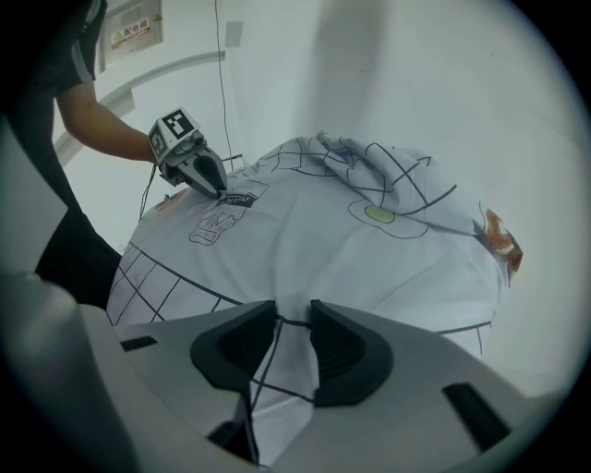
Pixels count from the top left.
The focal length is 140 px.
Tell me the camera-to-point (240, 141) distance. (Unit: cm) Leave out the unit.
91.2

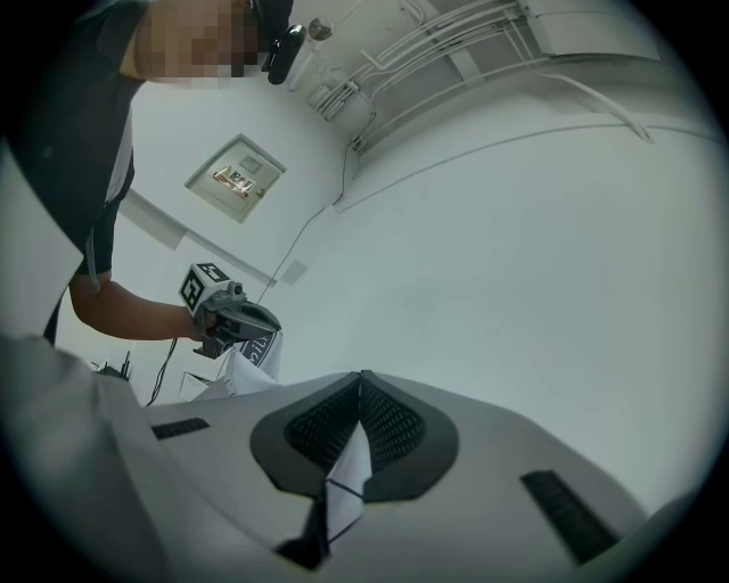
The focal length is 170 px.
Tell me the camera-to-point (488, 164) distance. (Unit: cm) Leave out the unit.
46.0

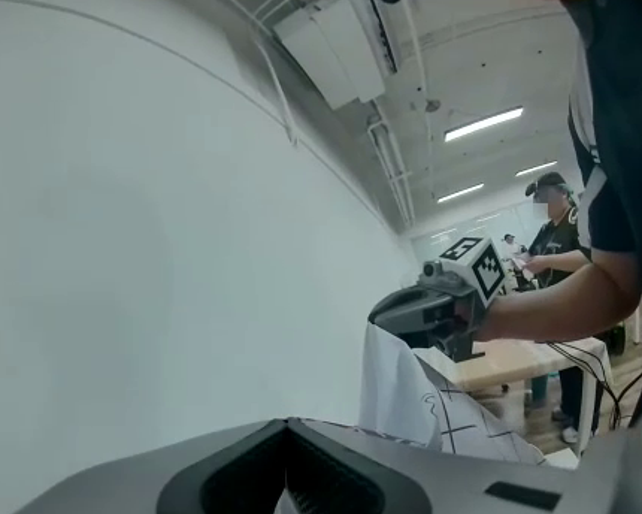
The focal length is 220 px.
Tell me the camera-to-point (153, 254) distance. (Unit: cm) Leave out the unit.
30.4

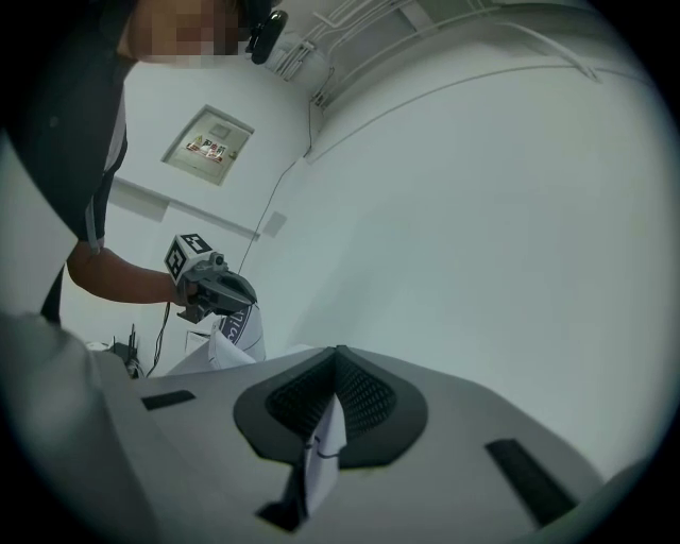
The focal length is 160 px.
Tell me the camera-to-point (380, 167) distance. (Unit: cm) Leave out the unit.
53.0

